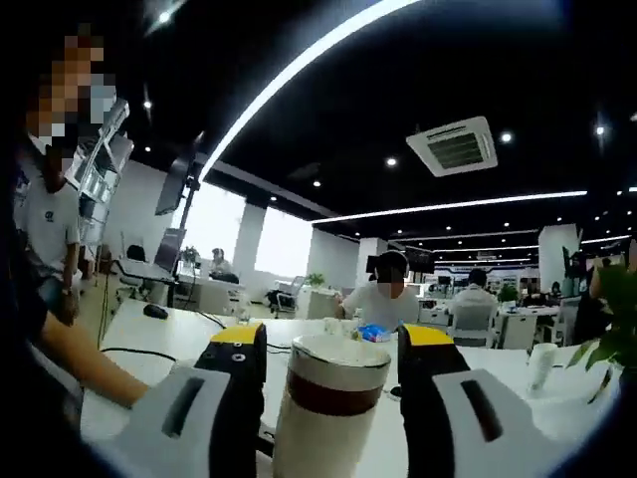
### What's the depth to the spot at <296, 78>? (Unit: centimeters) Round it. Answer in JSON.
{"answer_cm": 182}

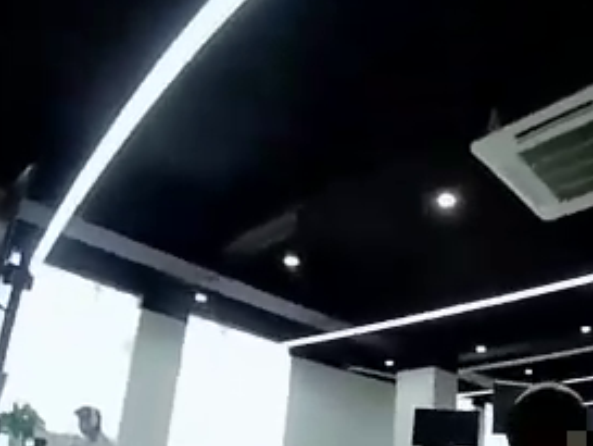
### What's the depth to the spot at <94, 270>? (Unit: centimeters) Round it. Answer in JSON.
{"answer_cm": 452}

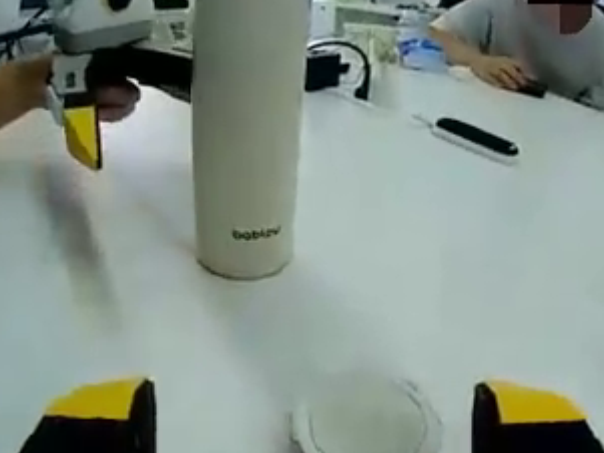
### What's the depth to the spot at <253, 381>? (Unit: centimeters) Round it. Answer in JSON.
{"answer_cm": 20}

